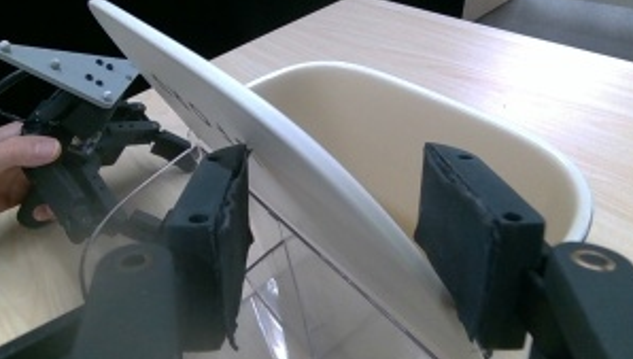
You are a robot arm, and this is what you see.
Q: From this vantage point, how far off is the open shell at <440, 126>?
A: 0.202 m.
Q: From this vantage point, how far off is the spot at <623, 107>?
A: 0.402 m.
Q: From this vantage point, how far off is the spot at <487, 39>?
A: 0.528 m.
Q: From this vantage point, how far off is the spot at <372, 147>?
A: 0.241 m.
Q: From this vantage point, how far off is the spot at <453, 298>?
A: 0.090 m.
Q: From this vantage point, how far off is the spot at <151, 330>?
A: 0.054 m.
